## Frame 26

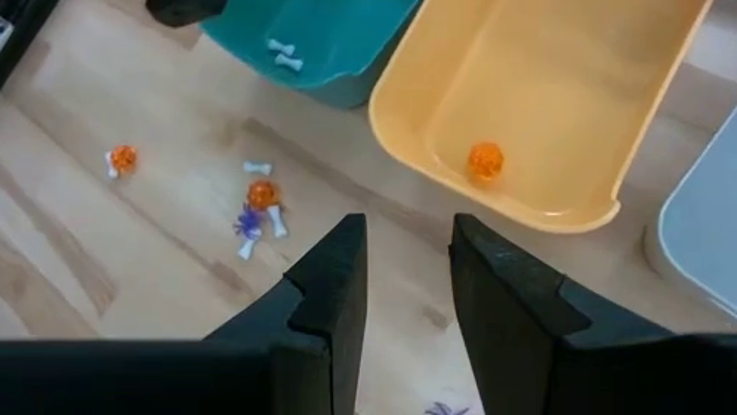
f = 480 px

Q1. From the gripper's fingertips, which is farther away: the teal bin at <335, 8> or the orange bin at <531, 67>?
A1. The teal bin.

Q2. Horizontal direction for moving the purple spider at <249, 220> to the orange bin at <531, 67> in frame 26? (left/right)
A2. Right.

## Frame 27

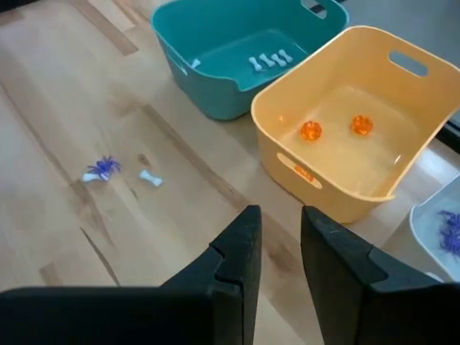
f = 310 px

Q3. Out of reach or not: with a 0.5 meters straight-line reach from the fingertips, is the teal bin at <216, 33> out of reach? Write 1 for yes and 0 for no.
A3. 0

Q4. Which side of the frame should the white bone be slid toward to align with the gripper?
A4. Right.

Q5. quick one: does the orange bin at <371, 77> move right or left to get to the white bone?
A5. Left.

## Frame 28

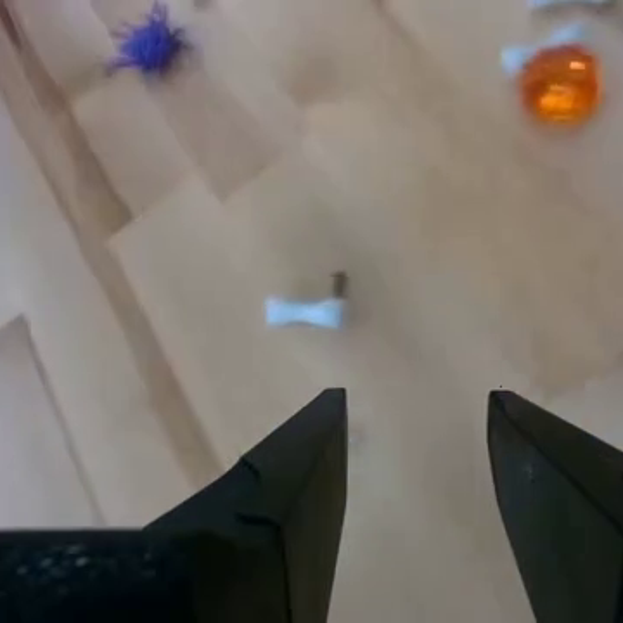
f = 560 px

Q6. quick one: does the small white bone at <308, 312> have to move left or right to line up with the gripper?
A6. Right.

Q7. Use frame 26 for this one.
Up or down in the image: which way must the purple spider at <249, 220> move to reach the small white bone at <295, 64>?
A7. Up.

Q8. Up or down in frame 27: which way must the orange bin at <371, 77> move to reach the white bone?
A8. Down.

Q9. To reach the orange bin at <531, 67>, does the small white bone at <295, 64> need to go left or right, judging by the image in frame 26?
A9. Right.

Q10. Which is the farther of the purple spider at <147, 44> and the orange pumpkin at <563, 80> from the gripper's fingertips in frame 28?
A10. The purple spider.

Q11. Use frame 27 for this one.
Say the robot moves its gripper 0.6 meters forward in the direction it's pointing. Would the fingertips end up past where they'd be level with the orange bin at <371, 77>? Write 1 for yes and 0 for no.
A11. 1

